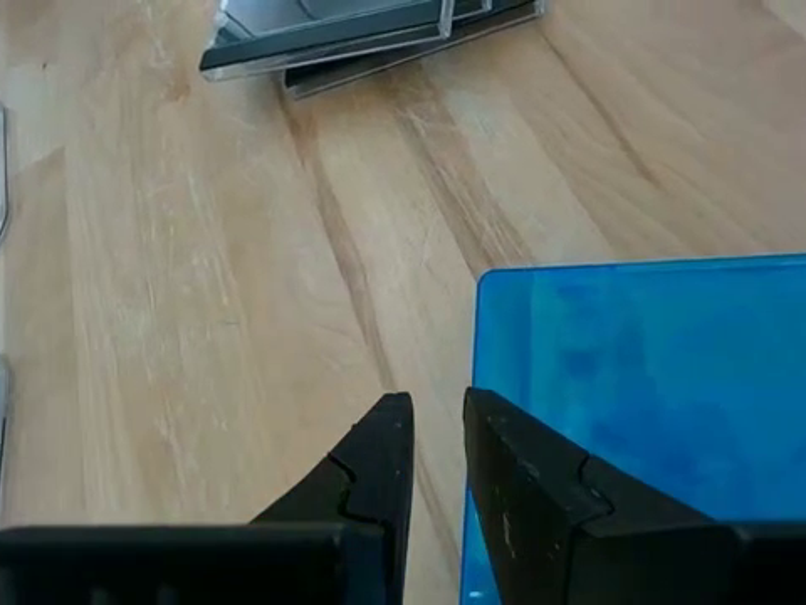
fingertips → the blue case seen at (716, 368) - 7.9 centimeters.
